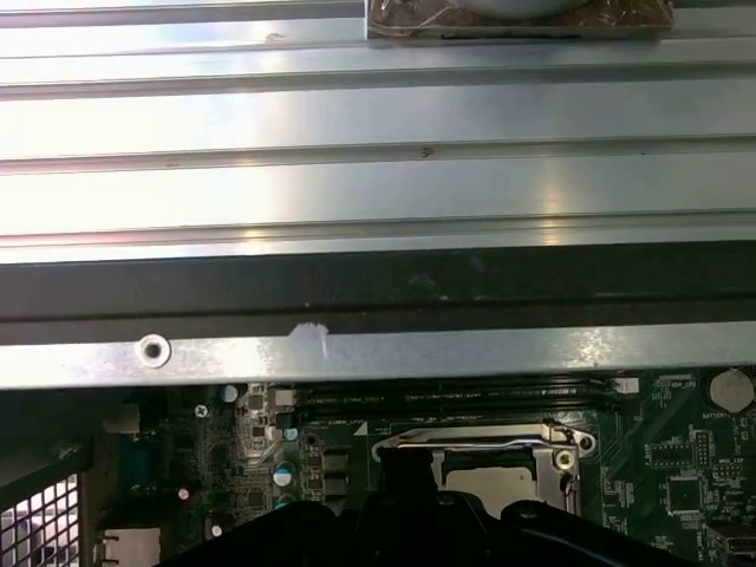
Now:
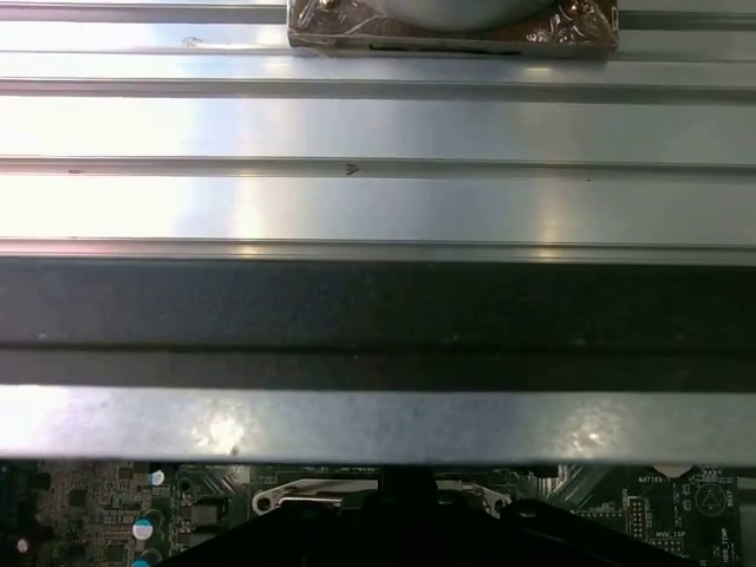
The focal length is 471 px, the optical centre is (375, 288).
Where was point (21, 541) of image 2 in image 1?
[182, 490]
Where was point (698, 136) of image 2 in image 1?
[746, 107]
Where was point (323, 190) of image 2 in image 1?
[404, 173]
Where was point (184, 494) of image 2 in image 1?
[311, 447]
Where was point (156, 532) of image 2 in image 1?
[292, 479]
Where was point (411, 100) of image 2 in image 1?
[481, 85]
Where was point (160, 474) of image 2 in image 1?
[294, 431]
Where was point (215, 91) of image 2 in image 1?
[300, 84]
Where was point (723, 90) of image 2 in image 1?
out of view
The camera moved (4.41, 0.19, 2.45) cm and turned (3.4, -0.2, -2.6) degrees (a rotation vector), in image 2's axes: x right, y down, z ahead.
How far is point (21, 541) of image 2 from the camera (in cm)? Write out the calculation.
In image 1: (182, 490)
Lens distortion: small
Without the rotation = (182, 490) rotated by (-3.4, 0.2, 2.6) degrees = (169, 514)
Parallax in x = 169 - 21 = 148 px
Pixels from centre = 169 - 375 = -206 px
Depth = (focal length × move right - pixels from centre × move ahead) / parallax = (471 × 4.41 - (-206) × 2.45) / 148 = (2077.11 - (-504.7)) / 148 = 2581.81 / 148 = 17.4 cm
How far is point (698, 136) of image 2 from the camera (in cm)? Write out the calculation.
In image 1: (746, 107)
Lens distortion: small
Without the rotation = (746, 107) rotated by (-3.4, 0.2, 2.6) degrees = (748, 155)
Parallax in x = 748 - 698 = 50 px
Pixels from centre = 748 - 375 = 373 px
Depth = (focal length × move right - pixels from centre × move ahead) / parallax = (471 × 4.41 - 373 × 2.45) / 50 = (2077.11 - 913.85) / 50 = 1163.26 / 50 = 23.3 cm
